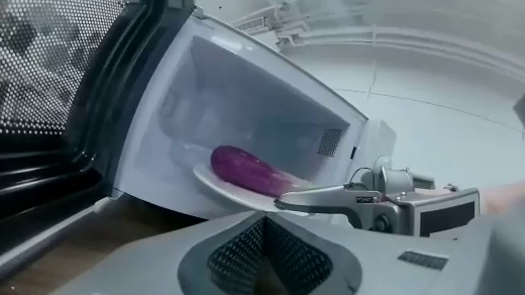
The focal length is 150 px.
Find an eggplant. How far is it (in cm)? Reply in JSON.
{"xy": [247, 169], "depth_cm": 18.4}
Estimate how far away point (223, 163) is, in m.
0.186
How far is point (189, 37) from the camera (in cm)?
14.9
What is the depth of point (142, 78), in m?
0.119
